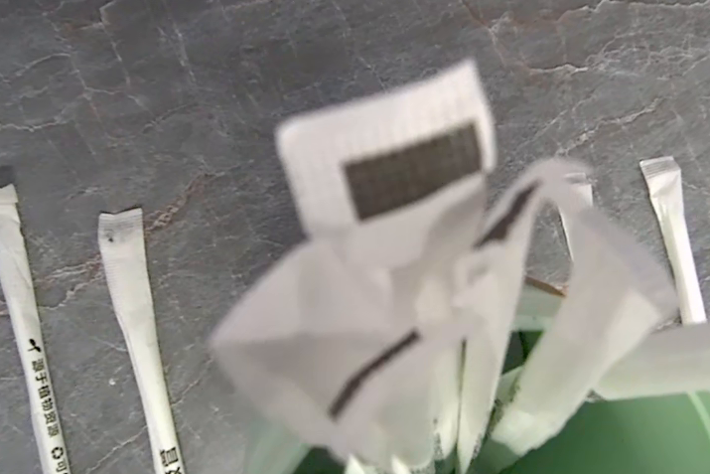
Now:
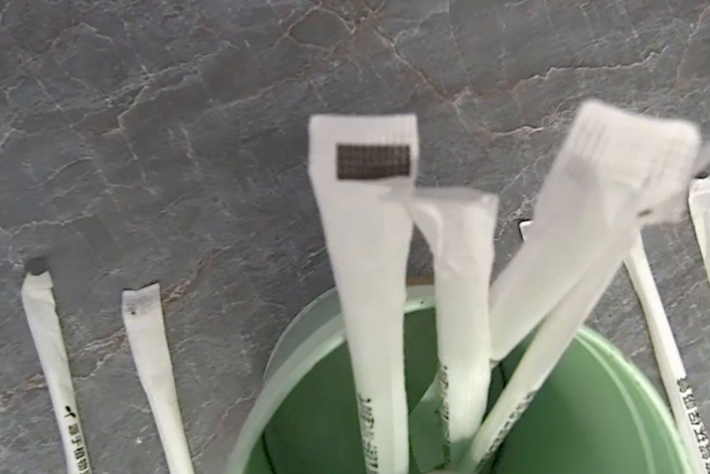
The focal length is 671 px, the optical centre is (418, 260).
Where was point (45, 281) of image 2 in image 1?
[9, 195]
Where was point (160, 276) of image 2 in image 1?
[143, 200]
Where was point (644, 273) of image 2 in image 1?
[682, 241]
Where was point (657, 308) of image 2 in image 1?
[691, 280]
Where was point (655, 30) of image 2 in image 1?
out of view
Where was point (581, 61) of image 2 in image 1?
out of view
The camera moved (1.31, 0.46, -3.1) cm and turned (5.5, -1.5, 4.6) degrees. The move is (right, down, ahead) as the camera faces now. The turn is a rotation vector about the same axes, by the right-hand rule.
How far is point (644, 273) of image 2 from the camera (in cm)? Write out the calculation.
In image 1: (682, 241)
Lens distortion: small
Corrected for the turn = (682, 241) rotated by (-5.5, 1.5, -4.6) degrees = (703, 283)
Disparity in x = 703 − 644 = 59 px
Pixels from centre = 703 − 418 = 285 px
Depth = (focal length × move right − pixels from centre × move ahead) / disparity = (671 × 1.31 − 285 × (-3.1)) / 59 = (879.01 − (-883.5)) / 59 = 1762.51 / 59 = 29.9 cm
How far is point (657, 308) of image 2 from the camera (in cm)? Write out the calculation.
In image 1: (691, 280)
Lens distortion: small
Corrected for the turn = (691, 280) rotated by (-5.5, 1.5, -4.6) degrees = (717, 322)
Disparity in x = 717 − 657 = 60 px
Pixels from centre = 717 − 418 = 299 px
Depth = (focal length × move right − pixels from centre × move ahead) / disparity = (671 × 1.31 − 299 × (-3.1)) / 60 = (879.01 − (-926.9)) / 60 = 1805.91 / 60 = 30.1 cm
